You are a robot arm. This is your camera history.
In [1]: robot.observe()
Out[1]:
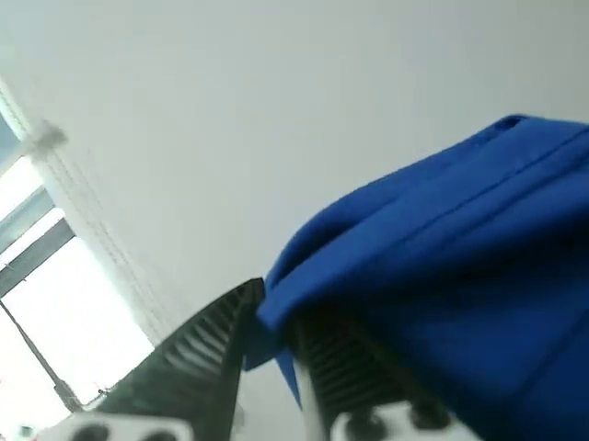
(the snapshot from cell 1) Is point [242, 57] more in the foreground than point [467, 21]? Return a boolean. False
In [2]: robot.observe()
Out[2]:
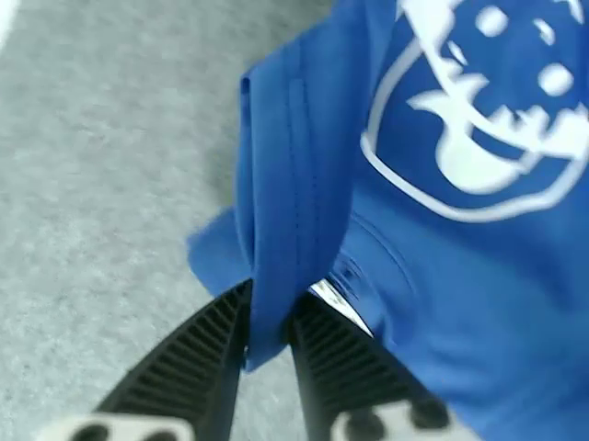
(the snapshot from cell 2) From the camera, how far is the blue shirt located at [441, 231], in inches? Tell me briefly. The blue shirt located at [441, 231] sits about 8.2 inches away.
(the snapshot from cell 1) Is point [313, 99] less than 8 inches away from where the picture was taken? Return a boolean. False
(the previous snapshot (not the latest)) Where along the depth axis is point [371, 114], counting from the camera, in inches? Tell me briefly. The depth is 17.2 inches.
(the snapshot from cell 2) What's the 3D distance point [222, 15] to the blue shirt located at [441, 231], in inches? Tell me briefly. Best guess: 6.8 inches.
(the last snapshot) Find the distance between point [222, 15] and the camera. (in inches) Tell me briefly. I'd say 9.5 inches.
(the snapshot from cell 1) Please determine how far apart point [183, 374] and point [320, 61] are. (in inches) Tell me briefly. About 16.3 inches, straight-line.
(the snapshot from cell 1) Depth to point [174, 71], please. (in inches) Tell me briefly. Point [174, 71] sits about 21.0 inches away.
